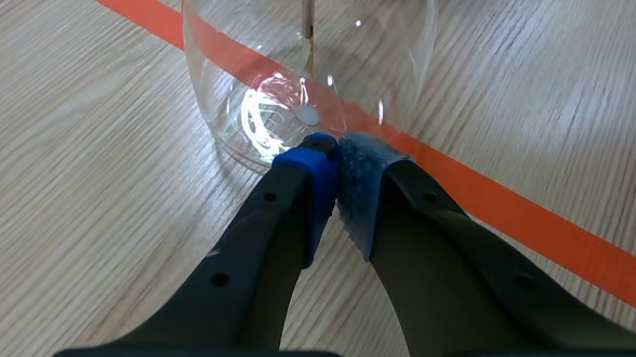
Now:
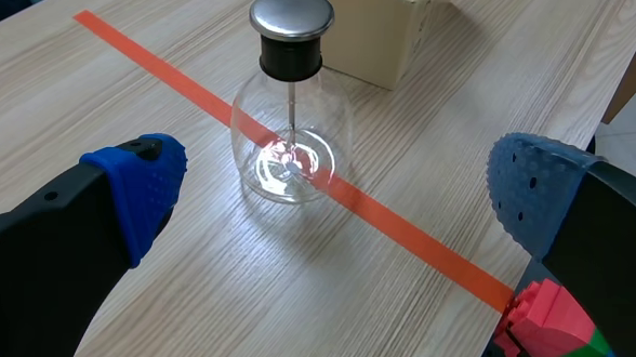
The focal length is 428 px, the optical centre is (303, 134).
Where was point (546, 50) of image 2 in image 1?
out of view
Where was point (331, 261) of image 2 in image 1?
hidden
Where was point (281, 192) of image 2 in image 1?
hidden
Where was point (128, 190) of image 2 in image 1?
on the gripper
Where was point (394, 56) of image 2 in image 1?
out of view
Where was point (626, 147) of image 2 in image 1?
out of view
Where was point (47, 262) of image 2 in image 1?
on the gripper
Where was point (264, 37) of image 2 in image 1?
out of view
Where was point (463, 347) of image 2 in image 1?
out of view
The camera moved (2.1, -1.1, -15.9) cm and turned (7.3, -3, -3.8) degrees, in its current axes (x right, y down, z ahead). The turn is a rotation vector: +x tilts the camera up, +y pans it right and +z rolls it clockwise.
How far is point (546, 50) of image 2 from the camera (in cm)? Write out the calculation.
Match in image 1: out of view, so can't triangulate
Depth ~ 45.2 cm
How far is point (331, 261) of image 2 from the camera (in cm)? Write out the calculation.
Match in image 1: hidden, so can't triangulate
Depth ~ 31.2 cm
